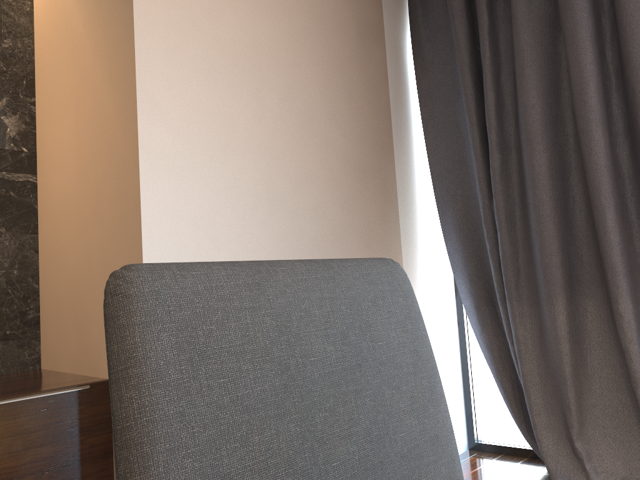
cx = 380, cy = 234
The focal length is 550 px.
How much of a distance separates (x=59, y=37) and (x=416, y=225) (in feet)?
5.76

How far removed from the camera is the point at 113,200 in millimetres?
1796

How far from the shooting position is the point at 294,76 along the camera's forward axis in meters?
2.25

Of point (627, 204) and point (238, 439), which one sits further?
point (627, 204)

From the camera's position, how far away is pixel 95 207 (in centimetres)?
189

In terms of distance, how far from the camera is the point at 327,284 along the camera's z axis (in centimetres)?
58

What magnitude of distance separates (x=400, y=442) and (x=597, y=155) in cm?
200

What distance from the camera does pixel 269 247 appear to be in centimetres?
204

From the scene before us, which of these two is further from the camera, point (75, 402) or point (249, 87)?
point (249, 87)

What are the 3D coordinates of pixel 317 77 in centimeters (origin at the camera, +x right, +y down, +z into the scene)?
(-27, -67, 236)

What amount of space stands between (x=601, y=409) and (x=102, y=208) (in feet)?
6.73

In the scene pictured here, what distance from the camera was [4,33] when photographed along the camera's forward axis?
7.56 ft

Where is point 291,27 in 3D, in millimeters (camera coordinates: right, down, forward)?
(-366, -853, 2268)

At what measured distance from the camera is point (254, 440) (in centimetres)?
46

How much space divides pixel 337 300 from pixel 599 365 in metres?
2.03

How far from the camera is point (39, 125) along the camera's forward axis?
2.32m

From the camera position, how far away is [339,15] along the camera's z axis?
8.30 ft

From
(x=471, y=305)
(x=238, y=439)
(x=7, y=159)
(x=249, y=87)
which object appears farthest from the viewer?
(x=471, y=305)

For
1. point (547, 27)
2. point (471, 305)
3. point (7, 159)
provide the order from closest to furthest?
point (7, 159) → point (547, 27) → point (471, 305)

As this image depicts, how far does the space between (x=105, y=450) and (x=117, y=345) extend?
5.28 ft

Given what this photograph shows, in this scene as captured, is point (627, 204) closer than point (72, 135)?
No

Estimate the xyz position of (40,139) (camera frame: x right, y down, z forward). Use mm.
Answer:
(-1423, -400, 2305)

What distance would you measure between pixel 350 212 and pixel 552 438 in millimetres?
1278
